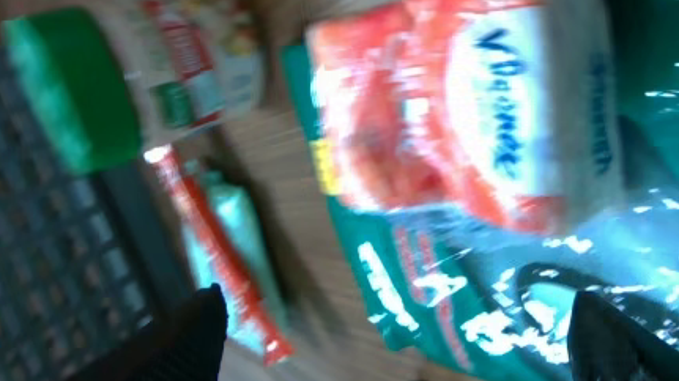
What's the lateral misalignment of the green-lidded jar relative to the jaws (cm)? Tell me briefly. I'd say 10.2 cm to the left.
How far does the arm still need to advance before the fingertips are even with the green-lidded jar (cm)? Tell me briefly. 11.9 cm in the pointing direction.
